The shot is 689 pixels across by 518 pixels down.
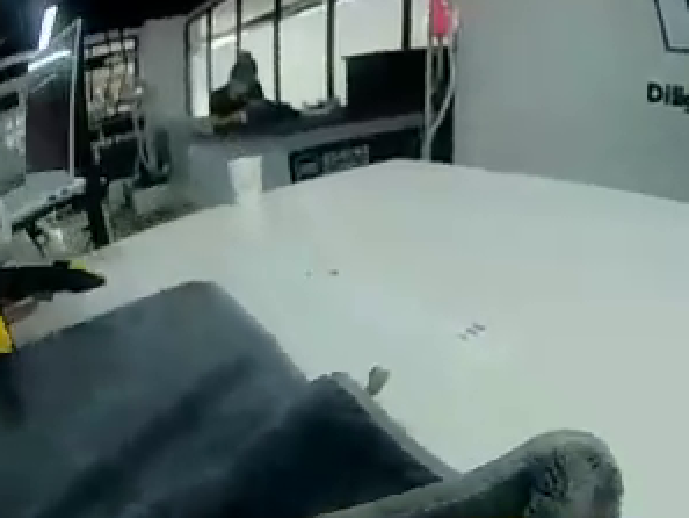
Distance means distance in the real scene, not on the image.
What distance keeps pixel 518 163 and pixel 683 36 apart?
3.925 ft

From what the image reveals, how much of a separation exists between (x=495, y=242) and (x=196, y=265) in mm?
404

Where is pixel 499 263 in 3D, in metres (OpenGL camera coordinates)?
(0.175, -0.005, -0.534)

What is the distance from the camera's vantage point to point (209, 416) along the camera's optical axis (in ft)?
1.068

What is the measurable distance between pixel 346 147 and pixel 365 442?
244.1cm

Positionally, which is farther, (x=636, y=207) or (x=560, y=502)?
(x=636, y=207)

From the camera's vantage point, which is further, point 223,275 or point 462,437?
point 223,275

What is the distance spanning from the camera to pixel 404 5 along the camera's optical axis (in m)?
3.747

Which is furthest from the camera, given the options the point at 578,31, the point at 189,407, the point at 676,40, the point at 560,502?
the point at 578,31

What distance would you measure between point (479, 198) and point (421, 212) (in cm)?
13.1

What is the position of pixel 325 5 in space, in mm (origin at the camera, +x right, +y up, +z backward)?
(-371, 2471, -4458)

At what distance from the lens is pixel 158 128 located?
549.4 centimetres

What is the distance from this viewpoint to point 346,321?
1.464 ft

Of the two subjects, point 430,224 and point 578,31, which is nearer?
point 430,224

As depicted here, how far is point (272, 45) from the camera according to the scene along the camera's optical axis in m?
5.285

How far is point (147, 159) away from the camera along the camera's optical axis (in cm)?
493.4

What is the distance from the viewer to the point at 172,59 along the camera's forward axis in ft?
21.339

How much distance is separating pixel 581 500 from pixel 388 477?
0.141m

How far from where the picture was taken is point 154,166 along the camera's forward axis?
4918 millimetres

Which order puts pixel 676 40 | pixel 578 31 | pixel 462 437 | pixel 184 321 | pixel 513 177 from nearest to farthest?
pixel 462 437, pixel 184 321, pixel 513 177, pixel 676 40, pixel 578 31

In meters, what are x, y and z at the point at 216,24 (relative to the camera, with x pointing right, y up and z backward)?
(-2.013, 3.154, -6.150)

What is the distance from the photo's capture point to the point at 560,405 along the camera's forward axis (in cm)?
28.8

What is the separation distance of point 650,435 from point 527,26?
270.0 centimetres
